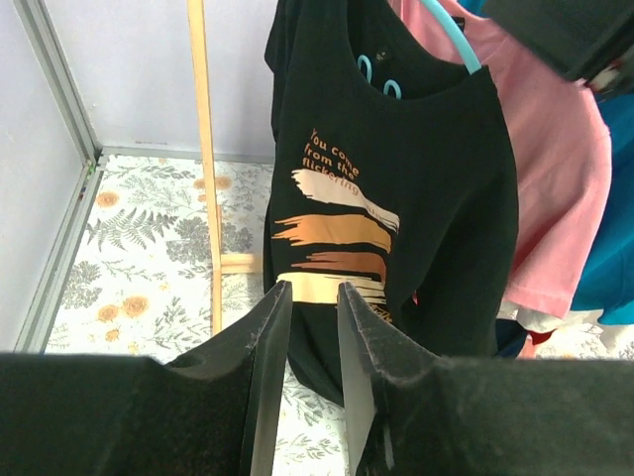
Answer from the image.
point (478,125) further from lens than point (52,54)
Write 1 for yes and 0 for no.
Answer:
0
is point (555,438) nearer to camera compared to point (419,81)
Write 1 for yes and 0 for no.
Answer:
1
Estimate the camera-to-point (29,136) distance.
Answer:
59.6 cm
